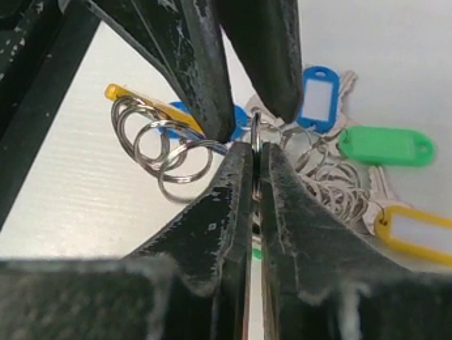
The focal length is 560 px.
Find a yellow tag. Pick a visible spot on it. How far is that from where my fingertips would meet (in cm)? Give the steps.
Where the fingertips would meet: pixel (256, 154), depth ≈ 14.9 cm
Yellow tag: pixel (426, 236), depth ≈ 25.7 cm
Ahead = object depth − fingertip depth = 25.7 − 14.9 = 10.8 cm
Right of the fingertips ≈ 7.7 cm
Down from the fingertips ≈ 5.0 cm
Distance = √(ahead² + right² + down²) = √(10.8² + 7.7² + 5.0²) = 14.2 cm
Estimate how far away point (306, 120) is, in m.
0.297
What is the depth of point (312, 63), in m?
0.333
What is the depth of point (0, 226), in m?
0.274
